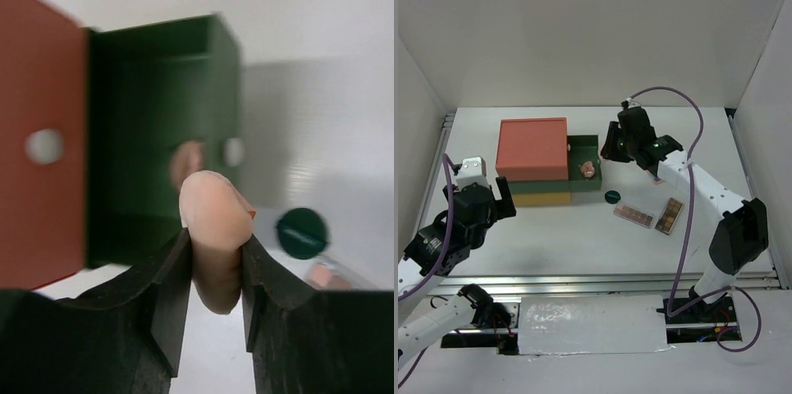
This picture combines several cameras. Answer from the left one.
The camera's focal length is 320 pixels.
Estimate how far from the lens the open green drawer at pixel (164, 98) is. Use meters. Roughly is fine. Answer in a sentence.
The camera sees the open green drawer at pixel (164, 98) at a depth of 0.29 m.

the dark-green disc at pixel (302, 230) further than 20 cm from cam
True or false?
True.

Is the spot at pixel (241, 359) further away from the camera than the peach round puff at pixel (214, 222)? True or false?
True.

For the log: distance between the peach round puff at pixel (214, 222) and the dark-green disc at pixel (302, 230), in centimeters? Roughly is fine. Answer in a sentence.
The dark-green disc at pixel (302, 230) lies at a distance from the peach round puff at pixel (214, 222) of about 21 cm.

